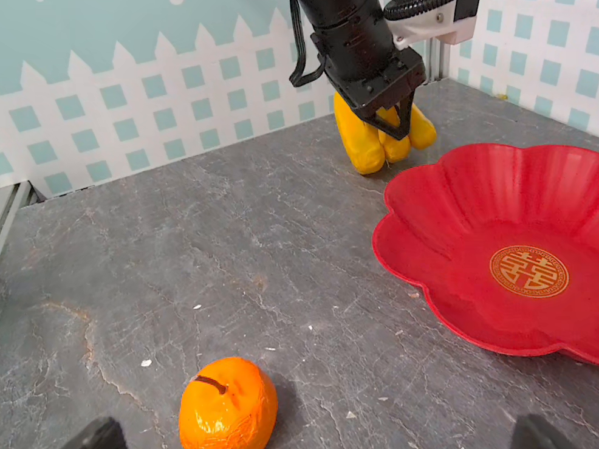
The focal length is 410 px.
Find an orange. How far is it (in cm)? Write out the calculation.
Pixel: (226, 413)
Endpoints: (180, 407), (275, 421)
Apparent size = sqrt((275 - 180)^2 + (421 - 407)^2) = 96 px
Physical size ≈ 5.7 cm
Distance = focal length * physical size / apparent size = 410 * 5.7 / 96 = 24.3 cm
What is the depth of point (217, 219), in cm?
47.2
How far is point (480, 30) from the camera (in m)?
0.690
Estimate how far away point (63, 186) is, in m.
0.644
